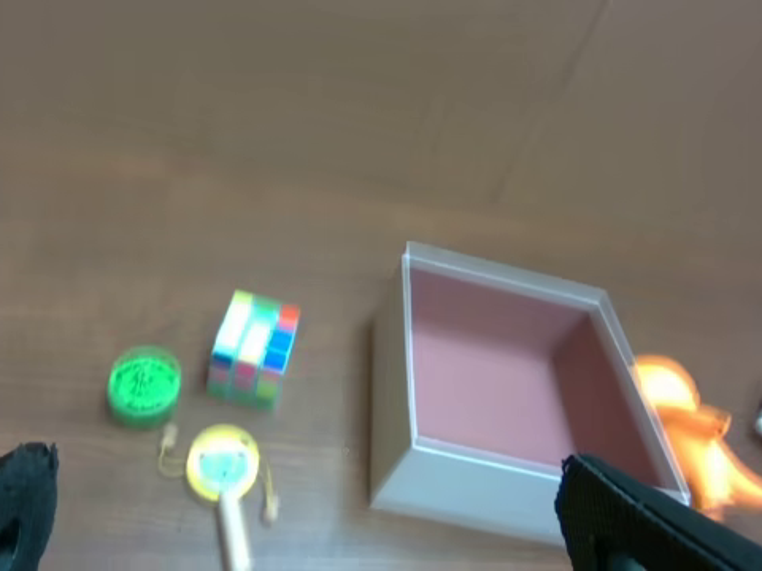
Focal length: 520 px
Q1. Which sideways error, right or left from the camera's view, does the yellow disc have when the gripper is the reference?
A1. left

Q2. Is the yellow disc lost if only the left half of the frame is kept?
A2. no

Q3. Suppose another picture is butted against this photo's right edge. Is the cube @ (253, 348) nearer that shared border than the opposite edge?
A3. no

Q4. If this image were rotated 180 degrees, which side of the cube @ (253, 348) would the gripper be on, right or left?
A4. left

